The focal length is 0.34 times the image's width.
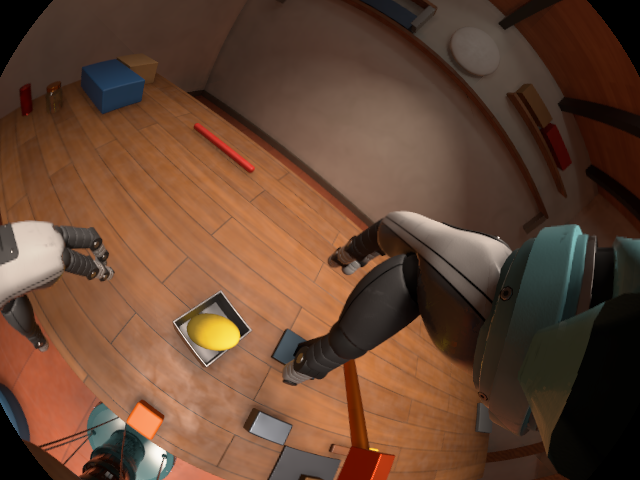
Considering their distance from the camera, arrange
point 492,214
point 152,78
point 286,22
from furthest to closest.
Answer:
point 492,214
point 286,22
point 152,78

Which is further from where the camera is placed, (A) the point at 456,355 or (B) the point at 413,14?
(B) the point at 413,14

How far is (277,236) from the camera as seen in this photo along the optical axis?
0.699 m

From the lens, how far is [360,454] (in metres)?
0.153

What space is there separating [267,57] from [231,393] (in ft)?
9.914

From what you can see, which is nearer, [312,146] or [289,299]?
[289,299]

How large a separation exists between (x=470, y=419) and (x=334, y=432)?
3.314ft

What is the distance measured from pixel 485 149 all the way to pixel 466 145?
0.243 m

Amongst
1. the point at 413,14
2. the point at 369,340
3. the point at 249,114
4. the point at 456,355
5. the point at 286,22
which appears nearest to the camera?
the point at 456,355

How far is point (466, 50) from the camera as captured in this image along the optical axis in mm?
1158

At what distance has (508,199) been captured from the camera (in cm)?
192.3

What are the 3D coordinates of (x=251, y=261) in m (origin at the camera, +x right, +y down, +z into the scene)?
(-0.195, 0.061, 0.594)

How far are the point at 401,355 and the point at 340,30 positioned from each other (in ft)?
9.168

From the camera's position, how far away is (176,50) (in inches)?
54.61

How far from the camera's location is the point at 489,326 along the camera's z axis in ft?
0.135

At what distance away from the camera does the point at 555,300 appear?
23mm

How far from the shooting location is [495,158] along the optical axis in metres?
1.752

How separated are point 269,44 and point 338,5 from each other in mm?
949

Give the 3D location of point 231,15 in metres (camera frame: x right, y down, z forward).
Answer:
(-1.115, -2.828, 1.490)

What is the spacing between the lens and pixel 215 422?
0.308 meters

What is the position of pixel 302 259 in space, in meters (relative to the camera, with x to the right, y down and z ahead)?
(-0.058, 0.064, 0.708)

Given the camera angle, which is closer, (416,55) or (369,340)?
(369,340)

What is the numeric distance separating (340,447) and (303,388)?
0.694ft
